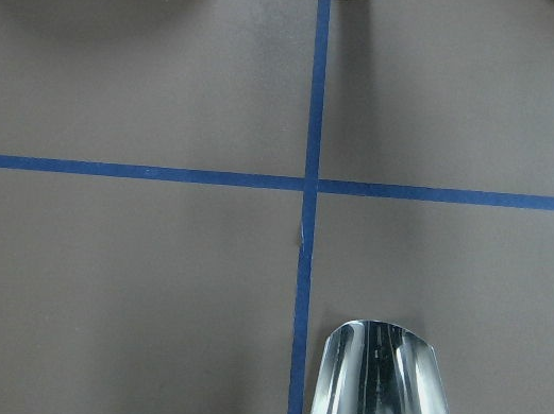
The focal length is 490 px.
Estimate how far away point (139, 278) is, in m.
0.355
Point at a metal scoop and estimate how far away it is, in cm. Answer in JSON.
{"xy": [374, 387], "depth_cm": 32.3}
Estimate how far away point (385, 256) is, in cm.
35.4
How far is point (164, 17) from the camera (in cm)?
39.4
